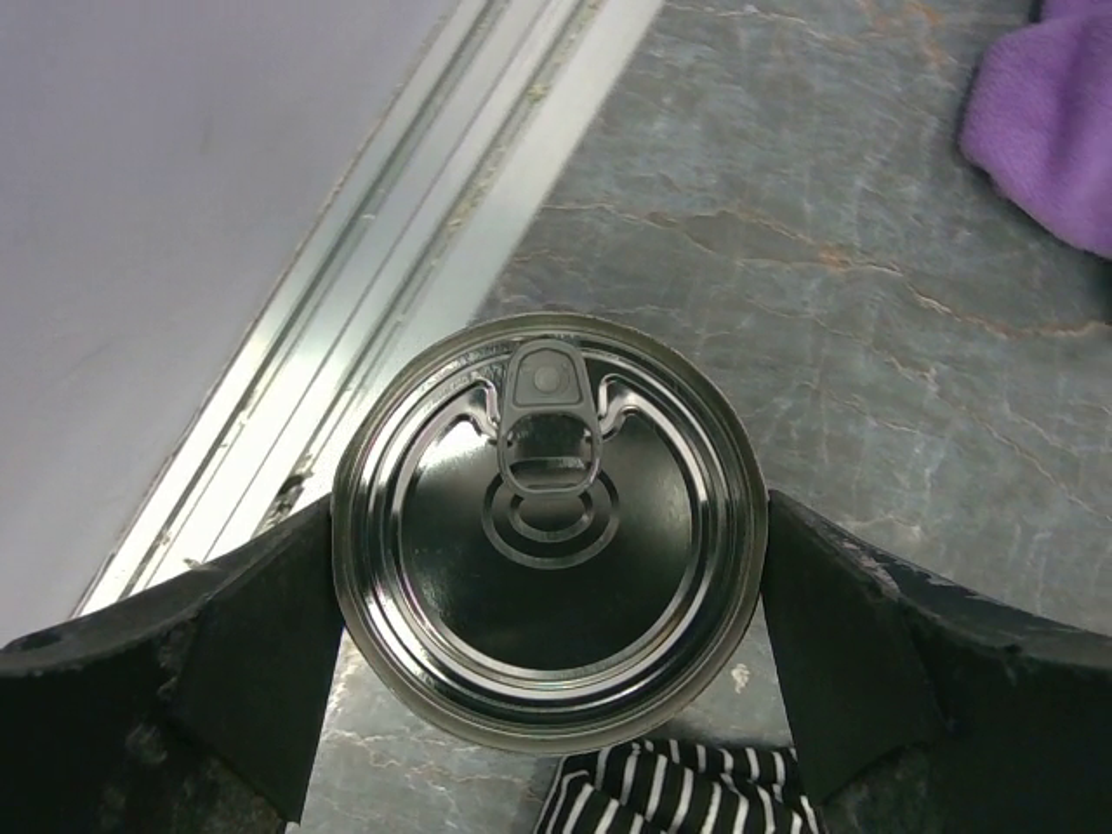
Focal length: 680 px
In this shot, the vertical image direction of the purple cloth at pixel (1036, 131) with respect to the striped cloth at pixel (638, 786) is up.
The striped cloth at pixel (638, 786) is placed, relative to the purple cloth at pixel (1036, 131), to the left in this shot.
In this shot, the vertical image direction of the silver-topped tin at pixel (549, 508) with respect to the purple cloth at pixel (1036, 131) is down.
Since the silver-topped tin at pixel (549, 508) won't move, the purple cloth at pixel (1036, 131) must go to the left in the image to meet it.
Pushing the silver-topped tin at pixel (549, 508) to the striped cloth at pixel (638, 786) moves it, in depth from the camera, farther
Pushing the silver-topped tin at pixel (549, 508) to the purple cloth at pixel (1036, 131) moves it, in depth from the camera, farther
